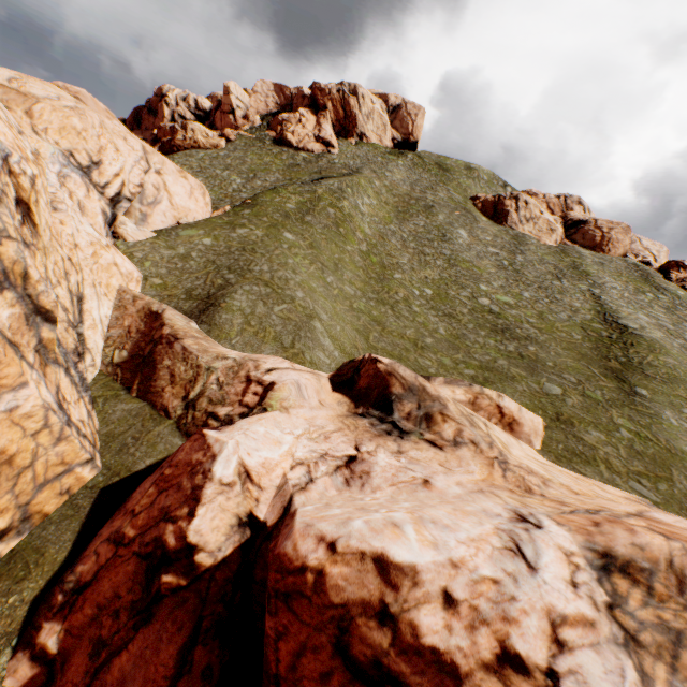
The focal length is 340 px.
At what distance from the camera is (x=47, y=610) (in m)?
9.00

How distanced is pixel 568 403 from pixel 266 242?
987 inches

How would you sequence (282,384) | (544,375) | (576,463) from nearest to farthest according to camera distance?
(282,384) < (576,463) < (544,375)

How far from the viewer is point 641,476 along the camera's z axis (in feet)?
57.4

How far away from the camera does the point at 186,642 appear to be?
7633 millimetres

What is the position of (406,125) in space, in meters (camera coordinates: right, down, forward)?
(13.96, -48.57, 76.38)

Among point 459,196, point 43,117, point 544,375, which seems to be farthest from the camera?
point 459,196

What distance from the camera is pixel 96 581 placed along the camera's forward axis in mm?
9164

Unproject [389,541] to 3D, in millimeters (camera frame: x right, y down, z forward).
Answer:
(899, 3903, 6770)

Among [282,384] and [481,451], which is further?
[282,384]

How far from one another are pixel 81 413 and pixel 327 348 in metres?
12.5

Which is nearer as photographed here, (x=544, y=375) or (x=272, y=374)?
(x=272, y=374)

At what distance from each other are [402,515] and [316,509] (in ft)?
7.90

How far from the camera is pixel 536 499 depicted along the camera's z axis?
1122 cm

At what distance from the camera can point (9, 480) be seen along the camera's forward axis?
10.1 m

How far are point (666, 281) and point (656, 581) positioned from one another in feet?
177

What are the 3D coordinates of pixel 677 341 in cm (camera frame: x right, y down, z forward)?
(3063, -15, 3147)

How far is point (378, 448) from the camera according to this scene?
1352cm

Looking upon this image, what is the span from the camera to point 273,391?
1524 centimetres

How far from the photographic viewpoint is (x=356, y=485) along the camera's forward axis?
11484 mm

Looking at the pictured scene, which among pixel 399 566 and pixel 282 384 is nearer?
pixel 399 566

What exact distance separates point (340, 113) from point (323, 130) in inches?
257

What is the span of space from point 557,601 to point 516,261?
4510cm
